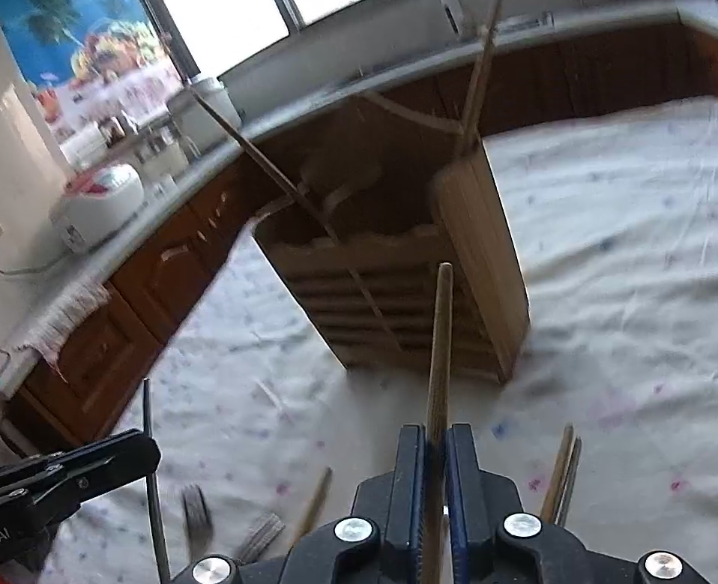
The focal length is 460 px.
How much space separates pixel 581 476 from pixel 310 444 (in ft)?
0.613

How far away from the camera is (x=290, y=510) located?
0.902 ft

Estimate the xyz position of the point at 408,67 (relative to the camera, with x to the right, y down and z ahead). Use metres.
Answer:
(0.126, -0.672, 1.261)

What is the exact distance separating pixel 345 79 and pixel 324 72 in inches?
9.82

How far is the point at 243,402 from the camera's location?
0.391 meters

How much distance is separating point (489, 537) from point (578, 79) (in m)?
1.273

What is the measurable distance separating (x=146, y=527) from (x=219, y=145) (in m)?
1.619

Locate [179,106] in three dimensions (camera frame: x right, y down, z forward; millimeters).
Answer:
(-752, -752, 1686)

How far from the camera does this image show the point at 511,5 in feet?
4.622

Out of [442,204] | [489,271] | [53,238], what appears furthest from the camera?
[53,238]

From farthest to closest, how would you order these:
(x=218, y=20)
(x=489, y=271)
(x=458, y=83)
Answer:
(x=218, y=20) → (x=458, y=83) → (x=489, y=271)

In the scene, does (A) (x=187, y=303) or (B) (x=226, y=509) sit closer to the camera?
(B) (x=226, y=509)

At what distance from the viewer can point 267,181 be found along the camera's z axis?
161.3 centimetres

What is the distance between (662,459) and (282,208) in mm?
284

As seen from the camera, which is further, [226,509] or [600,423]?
[226,509]

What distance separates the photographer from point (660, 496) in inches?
6.67

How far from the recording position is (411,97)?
1.241 m

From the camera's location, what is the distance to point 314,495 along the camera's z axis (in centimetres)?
27.6

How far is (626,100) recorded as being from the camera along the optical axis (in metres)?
1.016

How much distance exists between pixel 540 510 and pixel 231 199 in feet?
4.656

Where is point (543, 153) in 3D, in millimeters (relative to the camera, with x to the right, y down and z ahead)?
(208, -164, 487)

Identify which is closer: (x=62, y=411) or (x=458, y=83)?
(x=62, y=411)

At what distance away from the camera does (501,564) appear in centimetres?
6.6
